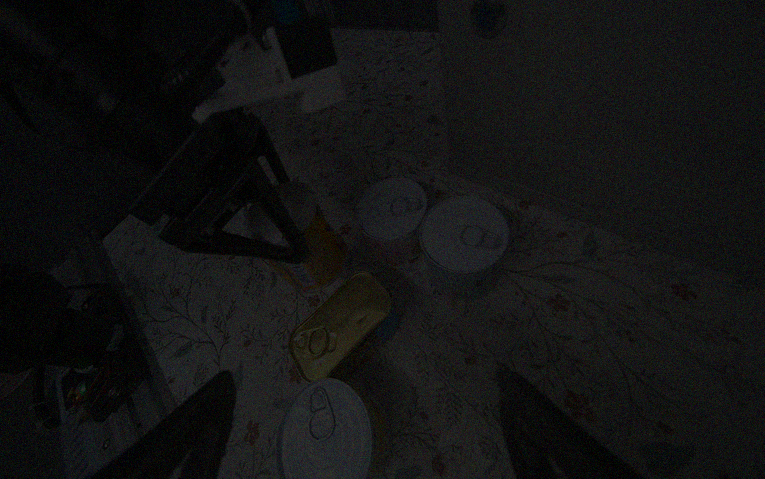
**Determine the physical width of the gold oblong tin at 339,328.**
I'd put it at 6.4cm.

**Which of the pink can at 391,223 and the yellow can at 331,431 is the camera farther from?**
The pink can is more distant.

